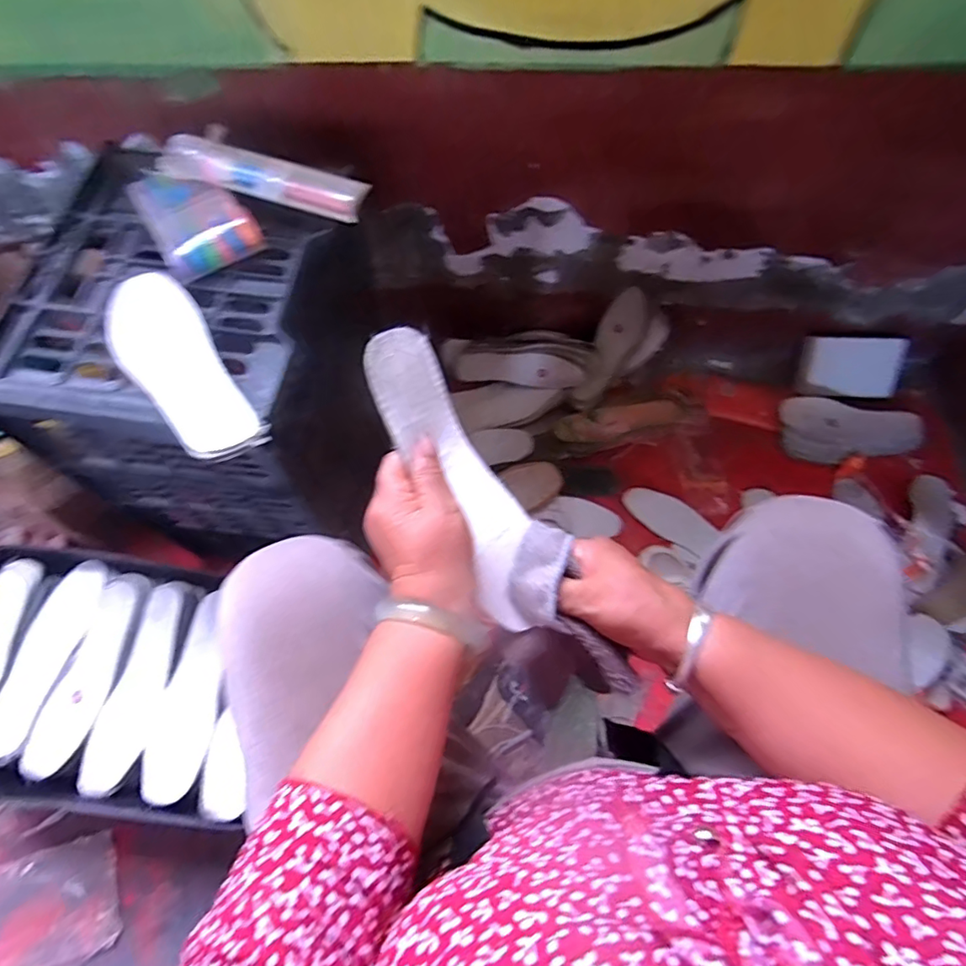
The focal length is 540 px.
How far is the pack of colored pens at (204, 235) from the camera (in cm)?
53.7
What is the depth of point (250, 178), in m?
0.53
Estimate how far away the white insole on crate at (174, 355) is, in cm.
45.2
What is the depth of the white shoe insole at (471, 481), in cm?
36.8
